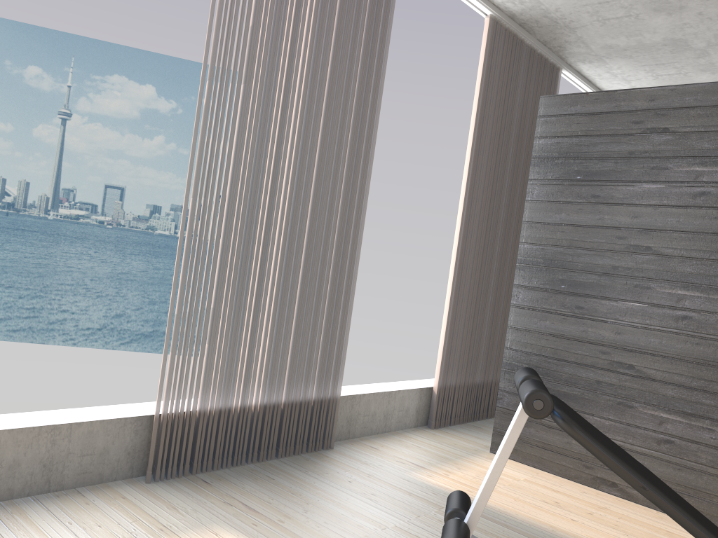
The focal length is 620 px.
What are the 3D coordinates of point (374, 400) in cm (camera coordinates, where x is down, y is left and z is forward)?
(78, -9, 371)

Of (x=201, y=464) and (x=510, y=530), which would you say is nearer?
(x=510, y=530)

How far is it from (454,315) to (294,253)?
4.82 ft

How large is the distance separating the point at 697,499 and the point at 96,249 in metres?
30.6

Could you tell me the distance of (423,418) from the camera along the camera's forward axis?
162 inches

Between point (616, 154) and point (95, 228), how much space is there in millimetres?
30094

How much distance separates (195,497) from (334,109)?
189 cm

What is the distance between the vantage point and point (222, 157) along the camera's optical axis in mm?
2638

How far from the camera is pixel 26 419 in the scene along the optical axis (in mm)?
2330

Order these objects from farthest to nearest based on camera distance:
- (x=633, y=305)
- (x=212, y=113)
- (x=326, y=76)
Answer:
(x=633, y=305)
(x=326, y=76)
(x=212, y=113)

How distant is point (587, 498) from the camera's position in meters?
3.12

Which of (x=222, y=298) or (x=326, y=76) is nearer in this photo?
(x=222, y=298)

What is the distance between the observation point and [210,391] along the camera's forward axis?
107 inches

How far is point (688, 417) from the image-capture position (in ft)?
9.92

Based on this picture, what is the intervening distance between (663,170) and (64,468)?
10.1 feet

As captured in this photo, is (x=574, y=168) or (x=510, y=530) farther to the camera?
(x=574, y=168)

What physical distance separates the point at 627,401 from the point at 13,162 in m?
31.3

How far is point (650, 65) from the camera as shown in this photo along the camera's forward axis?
15.2ft

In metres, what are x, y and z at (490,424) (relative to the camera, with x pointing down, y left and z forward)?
(1.11, -0.93, 4.42)

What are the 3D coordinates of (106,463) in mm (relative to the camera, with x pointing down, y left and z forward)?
(778, 1008, 2486)

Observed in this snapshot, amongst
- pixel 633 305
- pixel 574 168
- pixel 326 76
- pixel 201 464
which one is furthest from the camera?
pixel 574 168

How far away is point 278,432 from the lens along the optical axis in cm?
310

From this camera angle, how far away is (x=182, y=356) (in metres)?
2.63
